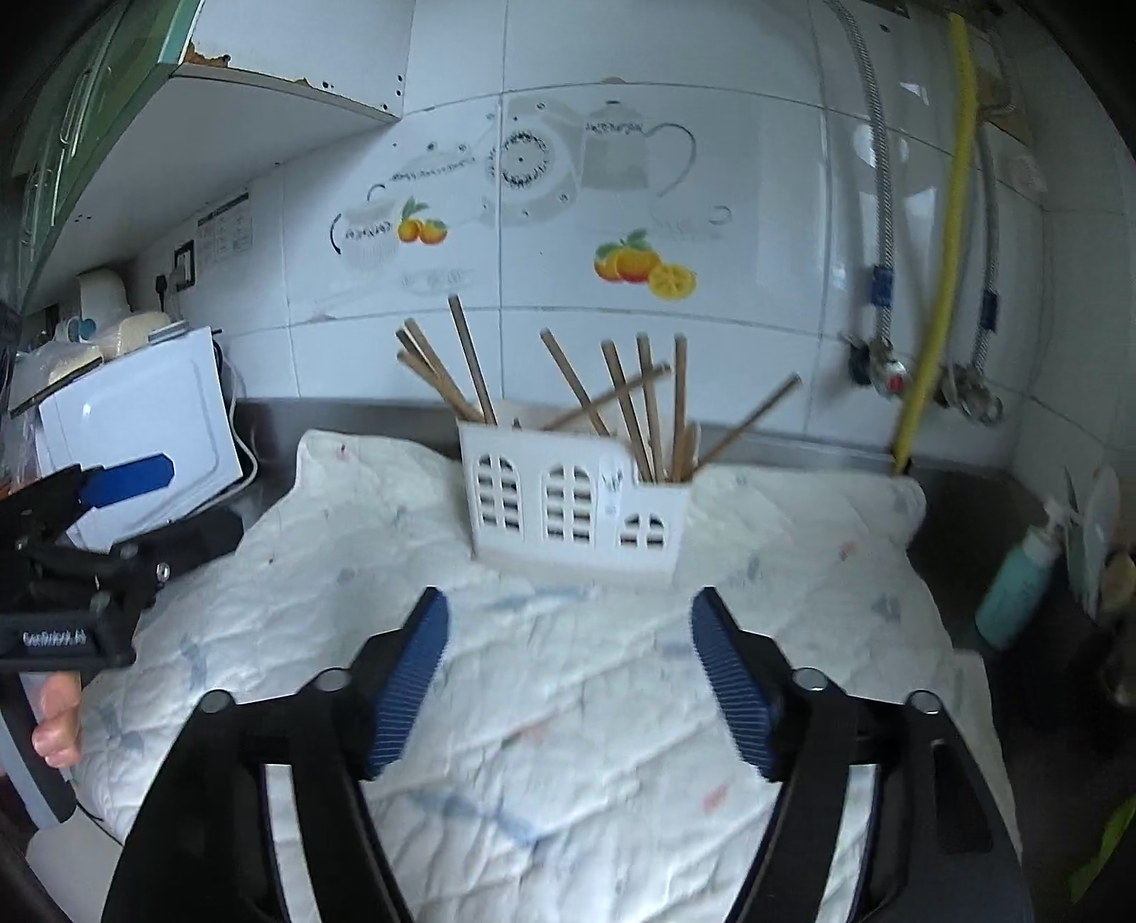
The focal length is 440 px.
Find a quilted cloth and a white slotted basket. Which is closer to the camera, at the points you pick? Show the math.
Quilted cloth: pixel (569, 774), depth: about 22.1 cm
White slotted basket: pixel (558, 504), depth: about 35.3 cm
Comparison: 22.1 < 35.3
Closer: quilted cloth
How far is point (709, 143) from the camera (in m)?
0.305
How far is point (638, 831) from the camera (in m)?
0.184
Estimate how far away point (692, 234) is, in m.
0.354
